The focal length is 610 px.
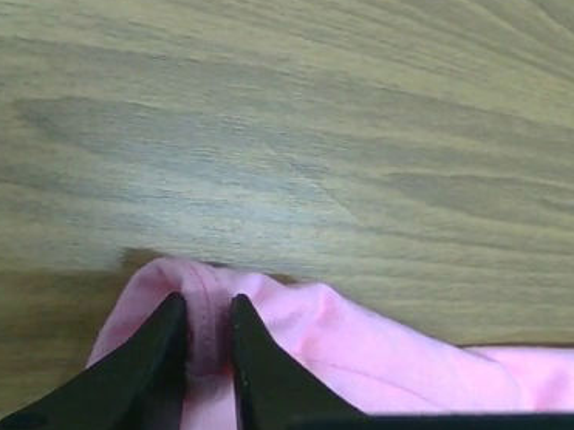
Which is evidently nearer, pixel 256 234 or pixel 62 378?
pixel 62 378

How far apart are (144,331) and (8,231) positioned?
2.09 inches

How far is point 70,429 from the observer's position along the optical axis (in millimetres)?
68

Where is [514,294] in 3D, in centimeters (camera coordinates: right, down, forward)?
(8.6, 3.0, 23.7)

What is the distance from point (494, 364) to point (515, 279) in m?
0.034

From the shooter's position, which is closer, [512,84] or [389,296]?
[389,296]

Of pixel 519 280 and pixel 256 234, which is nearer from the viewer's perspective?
pixel 256 234

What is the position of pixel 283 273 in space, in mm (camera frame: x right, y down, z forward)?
(-1, 18, 183)

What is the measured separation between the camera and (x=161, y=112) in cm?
16.0

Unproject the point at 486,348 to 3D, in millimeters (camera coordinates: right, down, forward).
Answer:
(73, 50, 228)

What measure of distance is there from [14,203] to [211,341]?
2.41 inches

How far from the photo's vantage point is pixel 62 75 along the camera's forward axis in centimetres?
14.7

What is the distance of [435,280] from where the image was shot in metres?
0.216

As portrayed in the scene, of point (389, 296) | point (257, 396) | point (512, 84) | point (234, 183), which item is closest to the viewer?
point (257, 396)

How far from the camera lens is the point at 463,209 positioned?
22.0 centimetres

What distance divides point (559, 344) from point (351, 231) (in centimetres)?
11.6

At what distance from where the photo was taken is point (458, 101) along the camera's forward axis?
215mm

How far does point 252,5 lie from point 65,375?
0.113 m

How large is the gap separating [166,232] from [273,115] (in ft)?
0.153

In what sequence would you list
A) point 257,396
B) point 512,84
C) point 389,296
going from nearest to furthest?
point 257,396
point 389,296
point 512,84

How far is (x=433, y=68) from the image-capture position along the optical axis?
208mm

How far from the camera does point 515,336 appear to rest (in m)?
0.239

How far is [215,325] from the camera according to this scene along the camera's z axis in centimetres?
16.0
